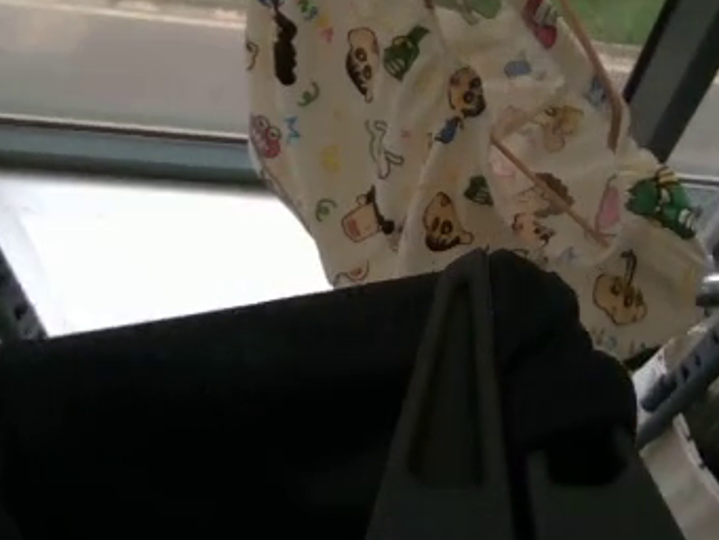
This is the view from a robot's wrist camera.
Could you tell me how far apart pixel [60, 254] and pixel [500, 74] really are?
approximately 1.22m
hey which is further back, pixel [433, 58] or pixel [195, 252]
pixel [195, 252]
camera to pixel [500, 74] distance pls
approximately 0.42m
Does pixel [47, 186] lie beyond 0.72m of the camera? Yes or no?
yes
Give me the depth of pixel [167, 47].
approximately 1.45m
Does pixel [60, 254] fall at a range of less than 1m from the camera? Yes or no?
no
